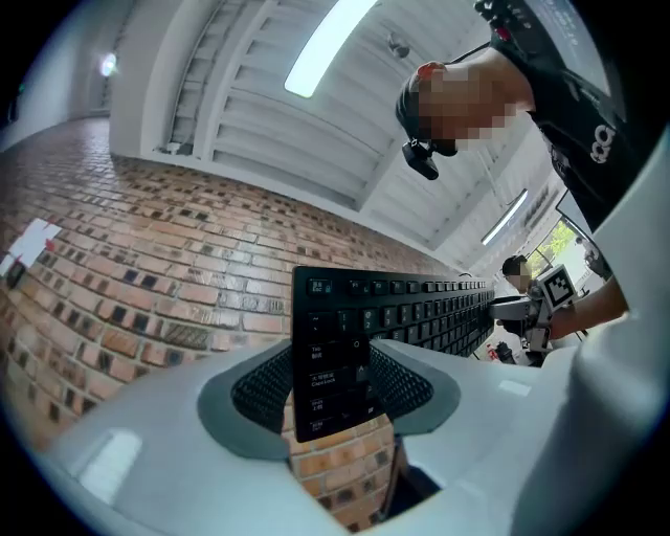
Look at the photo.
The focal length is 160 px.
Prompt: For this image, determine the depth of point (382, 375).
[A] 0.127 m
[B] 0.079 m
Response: B

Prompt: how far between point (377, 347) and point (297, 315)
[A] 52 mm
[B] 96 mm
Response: A

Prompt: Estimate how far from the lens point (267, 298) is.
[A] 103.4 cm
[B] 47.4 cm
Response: B

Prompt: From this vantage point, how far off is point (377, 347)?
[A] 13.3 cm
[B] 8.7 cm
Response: B

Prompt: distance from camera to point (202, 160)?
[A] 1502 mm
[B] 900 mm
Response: B

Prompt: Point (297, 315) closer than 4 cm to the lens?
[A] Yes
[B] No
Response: B

